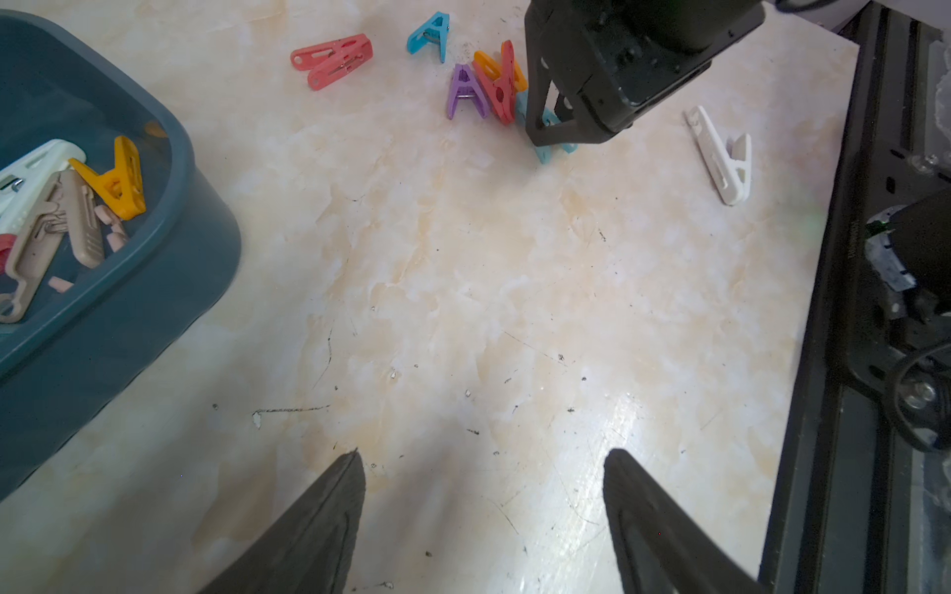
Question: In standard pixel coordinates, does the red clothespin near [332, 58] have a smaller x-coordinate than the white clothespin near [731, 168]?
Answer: Yes

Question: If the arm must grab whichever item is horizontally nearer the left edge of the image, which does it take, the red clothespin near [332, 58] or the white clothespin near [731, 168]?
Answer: The red clothespin

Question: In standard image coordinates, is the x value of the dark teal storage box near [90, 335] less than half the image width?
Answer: Yes

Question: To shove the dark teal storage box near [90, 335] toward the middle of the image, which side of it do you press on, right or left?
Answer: Left

